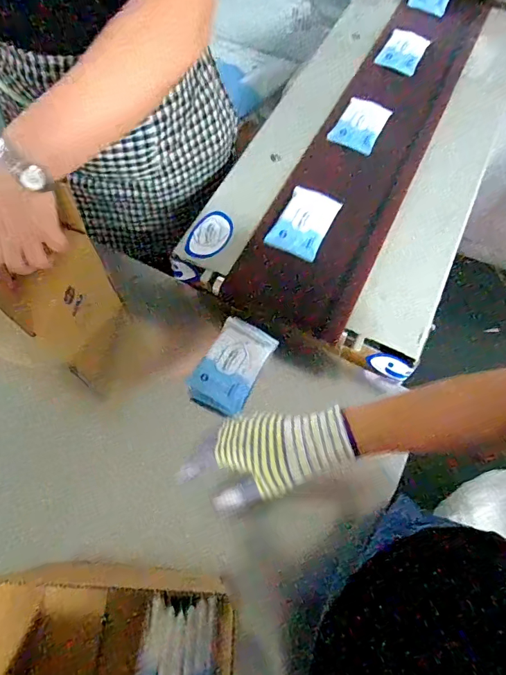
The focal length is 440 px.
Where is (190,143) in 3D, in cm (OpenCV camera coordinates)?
(-11.2, -34.7, 77.9)

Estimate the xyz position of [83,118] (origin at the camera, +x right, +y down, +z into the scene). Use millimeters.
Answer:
(-176, -227, 453)

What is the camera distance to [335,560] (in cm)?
58.7

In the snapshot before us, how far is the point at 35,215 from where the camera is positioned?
0.495 meters

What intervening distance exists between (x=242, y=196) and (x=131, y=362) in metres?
0.394

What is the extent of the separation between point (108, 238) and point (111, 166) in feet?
0.541

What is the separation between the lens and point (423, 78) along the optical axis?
101.5cm

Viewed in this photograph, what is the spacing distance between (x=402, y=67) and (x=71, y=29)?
0.757 m

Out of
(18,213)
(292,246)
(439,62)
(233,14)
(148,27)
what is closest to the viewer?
(148,27)

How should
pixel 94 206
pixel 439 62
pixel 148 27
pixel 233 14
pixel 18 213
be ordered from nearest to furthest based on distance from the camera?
pixel 148 27 < pixel 18 213 < pixel 94 206 < pixel 439 62 < pixel 233 14

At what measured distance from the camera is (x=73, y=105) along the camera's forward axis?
44.7cm

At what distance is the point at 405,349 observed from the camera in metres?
0.661

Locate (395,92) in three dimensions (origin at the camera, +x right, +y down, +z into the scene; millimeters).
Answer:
(331, -569, 1014)

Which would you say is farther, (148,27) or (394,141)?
(394,141)

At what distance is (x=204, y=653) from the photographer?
0.474 m

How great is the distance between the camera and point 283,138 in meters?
0.884

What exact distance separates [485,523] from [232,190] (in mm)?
797

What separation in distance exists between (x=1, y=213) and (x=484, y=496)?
0.926m

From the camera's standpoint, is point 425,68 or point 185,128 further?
point 425,68

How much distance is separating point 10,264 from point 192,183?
43.9 cm

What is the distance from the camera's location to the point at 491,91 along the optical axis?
131.9 cm

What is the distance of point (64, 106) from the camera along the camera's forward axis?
44.6cm

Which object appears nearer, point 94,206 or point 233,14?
point 94,206
